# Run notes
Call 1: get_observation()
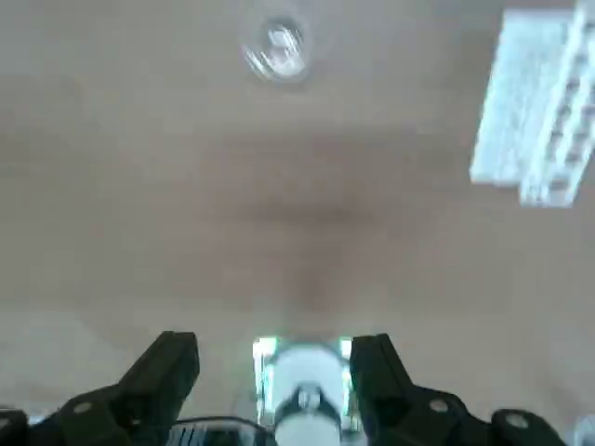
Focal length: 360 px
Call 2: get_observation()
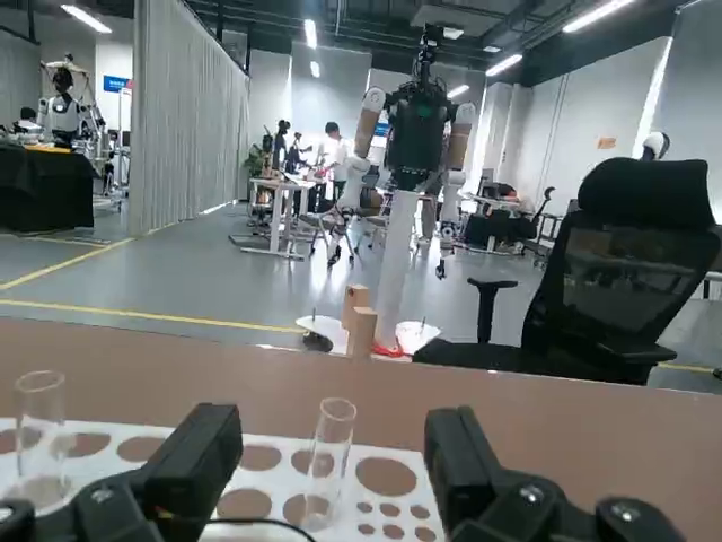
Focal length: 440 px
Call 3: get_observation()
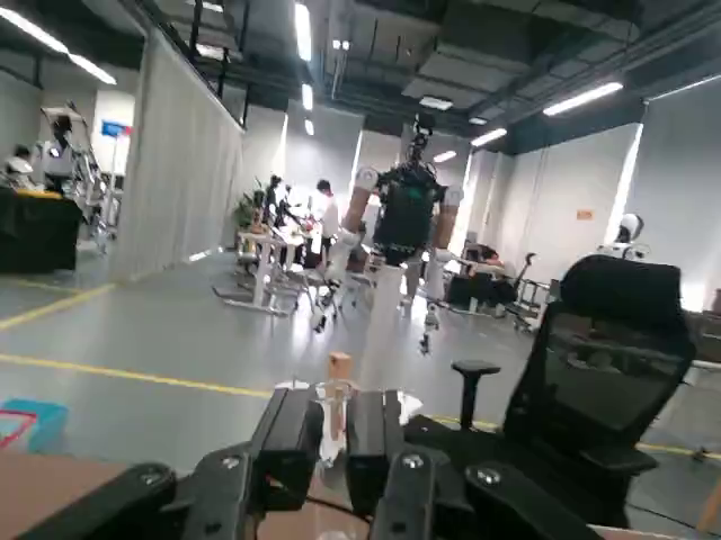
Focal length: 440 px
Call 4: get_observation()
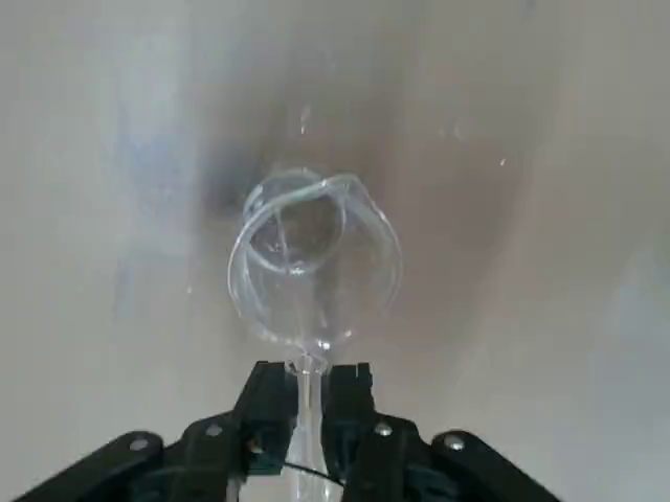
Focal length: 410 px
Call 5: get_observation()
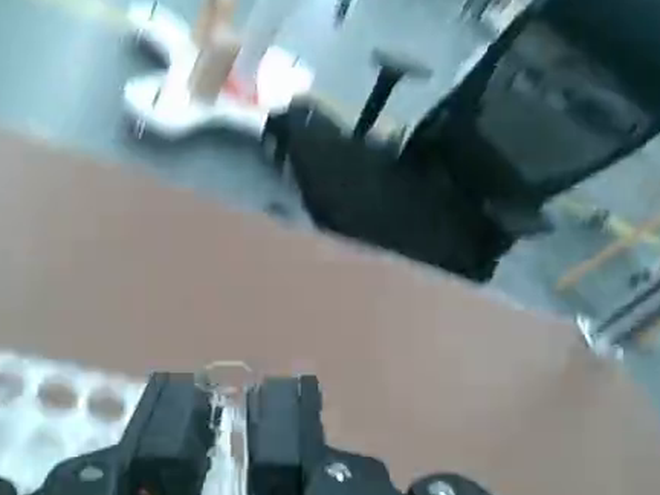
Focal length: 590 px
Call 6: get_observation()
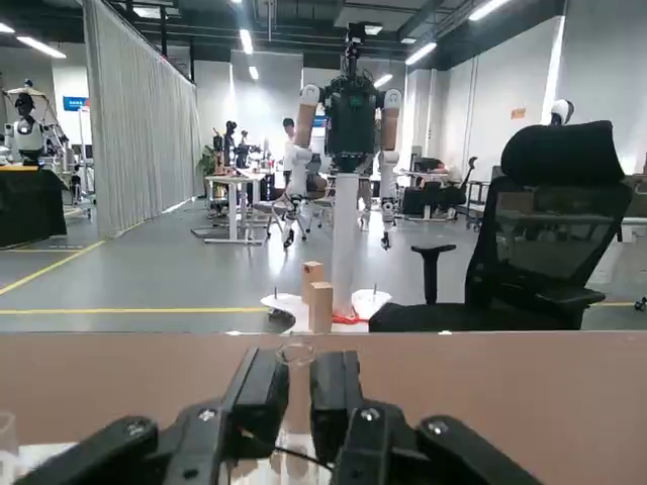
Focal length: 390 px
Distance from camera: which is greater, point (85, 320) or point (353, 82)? point (85, 320)
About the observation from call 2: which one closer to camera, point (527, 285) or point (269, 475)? point (269, 475)
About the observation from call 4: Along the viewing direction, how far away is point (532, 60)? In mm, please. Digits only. 266
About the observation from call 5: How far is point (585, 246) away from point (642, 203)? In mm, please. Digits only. 351
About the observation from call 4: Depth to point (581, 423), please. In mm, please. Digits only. 398
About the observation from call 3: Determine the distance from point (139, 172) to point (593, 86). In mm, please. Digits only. 4635
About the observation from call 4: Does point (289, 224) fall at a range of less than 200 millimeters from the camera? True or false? False.
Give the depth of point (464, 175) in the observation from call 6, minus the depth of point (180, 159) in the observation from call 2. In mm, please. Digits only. 1549
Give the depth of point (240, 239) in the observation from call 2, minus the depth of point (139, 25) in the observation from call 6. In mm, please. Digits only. -1342
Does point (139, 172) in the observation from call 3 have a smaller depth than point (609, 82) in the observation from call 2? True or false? True.
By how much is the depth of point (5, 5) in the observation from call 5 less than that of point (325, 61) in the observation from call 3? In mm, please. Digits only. 4795
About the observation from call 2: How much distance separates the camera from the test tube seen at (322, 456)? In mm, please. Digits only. 181
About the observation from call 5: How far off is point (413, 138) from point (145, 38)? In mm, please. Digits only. 1319
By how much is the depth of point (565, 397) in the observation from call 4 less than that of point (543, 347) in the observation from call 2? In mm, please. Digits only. 1166
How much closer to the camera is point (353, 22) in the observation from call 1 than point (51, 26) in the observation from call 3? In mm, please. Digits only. 5530
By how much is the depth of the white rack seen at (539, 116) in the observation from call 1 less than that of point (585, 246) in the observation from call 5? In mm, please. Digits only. 2774
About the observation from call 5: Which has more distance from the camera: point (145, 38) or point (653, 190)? point (653, 190)
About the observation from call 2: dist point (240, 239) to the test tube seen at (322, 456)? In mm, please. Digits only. 5041
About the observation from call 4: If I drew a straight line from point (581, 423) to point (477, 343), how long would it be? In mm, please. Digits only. 168
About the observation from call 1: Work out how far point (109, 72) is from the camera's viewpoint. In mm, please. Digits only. 510
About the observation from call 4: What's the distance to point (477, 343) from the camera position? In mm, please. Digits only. 335
